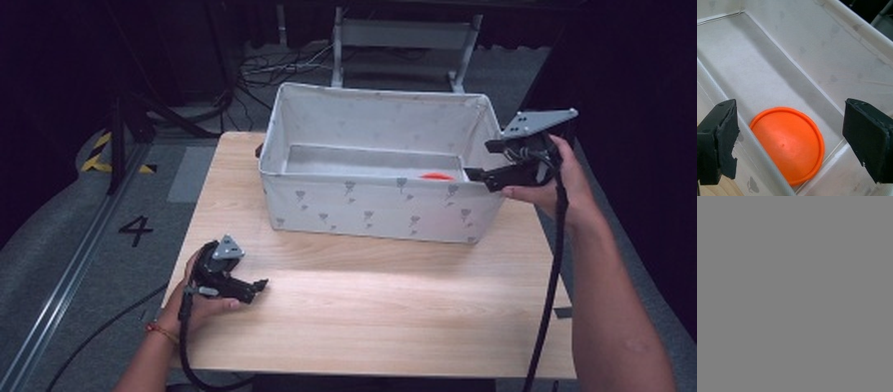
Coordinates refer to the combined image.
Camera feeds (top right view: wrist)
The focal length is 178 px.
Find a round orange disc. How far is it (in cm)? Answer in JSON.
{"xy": [788, 143], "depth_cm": 33.8}
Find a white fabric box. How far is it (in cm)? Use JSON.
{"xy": [864, 53], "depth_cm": 31.9}
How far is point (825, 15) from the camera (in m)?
0.340
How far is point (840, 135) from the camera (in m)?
0.385
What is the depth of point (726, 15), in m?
0.487
